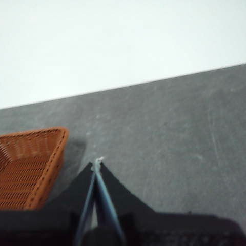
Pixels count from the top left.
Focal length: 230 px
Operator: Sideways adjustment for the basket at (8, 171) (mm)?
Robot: 195 millimetres left
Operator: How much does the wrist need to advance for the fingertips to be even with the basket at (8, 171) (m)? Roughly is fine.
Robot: 0.31 metres
